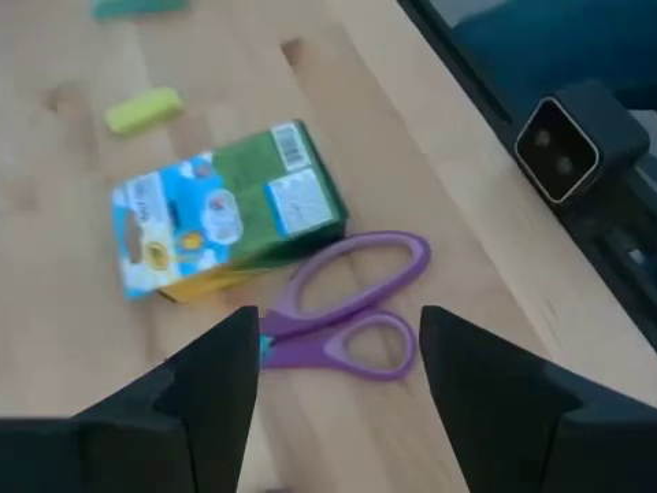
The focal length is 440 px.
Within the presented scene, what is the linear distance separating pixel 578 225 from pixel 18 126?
36.8 centimetres

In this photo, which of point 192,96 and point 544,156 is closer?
point 544,156

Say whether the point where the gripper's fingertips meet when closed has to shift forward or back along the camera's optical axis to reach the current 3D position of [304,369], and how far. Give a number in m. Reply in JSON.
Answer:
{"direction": "forward", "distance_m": 0.111}

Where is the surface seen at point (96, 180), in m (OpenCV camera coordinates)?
(-0.151, -0.043, 0.279)

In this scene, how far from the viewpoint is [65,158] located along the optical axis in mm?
288

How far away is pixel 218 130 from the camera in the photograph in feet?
0.946

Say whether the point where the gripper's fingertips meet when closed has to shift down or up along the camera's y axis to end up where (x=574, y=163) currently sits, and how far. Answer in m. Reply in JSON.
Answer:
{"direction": "up", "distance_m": 0.059}

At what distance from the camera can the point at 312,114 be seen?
28.8 cm

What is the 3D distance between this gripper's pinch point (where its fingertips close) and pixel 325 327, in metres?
0.113

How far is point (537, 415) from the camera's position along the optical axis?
0.209 feet

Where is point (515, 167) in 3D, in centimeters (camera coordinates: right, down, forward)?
(10.7, -4.5, 26.2)

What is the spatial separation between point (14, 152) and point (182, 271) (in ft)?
0.599

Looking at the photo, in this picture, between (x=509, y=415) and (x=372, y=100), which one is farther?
(x=372, y=100)

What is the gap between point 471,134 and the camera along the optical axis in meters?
0.273

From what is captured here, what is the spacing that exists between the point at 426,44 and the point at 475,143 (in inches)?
3.43

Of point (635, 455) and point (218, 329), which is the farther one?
point (218, 329)

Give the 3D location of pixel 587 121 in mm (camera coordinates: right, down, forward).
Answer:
(118, -57, 208)

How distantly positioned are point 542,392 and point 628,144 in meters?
0.184

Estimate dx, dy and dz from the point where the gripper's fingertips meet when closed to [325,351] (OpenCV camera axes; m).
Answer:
(-0.005, 0.031, 0.105)

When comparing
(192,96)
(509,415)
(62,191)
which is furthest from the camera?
(192,96)

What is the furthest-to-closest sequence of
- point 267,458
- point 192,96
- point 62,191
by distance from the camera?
point 192,96 → point 62,191 → point 267,458

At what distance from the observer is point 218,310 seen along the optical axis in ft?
0.776

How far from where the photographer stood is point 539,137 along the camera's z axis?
23.2 cm

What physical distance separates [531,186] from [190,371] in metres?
0.236

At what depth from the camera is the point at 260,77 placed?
1.000 feet

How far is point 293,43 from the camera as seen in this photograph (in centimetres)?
31.7

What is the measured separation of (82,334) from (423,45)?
0.282 metres
